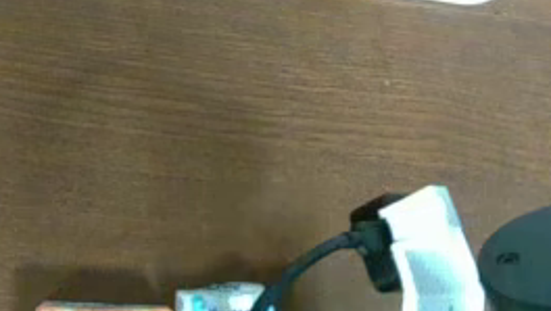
Pixel x=535, y=238: less than 37 cm from camera?
yes
How far from the camera would you say pixel x=172, y=220 is? [centimetres]
40.5
Is pixel x=387, y=15 in excess of 90 cm from the lens?
no
Pixel x=522, y=122 is how far from the camera? [centimetres]
48.2
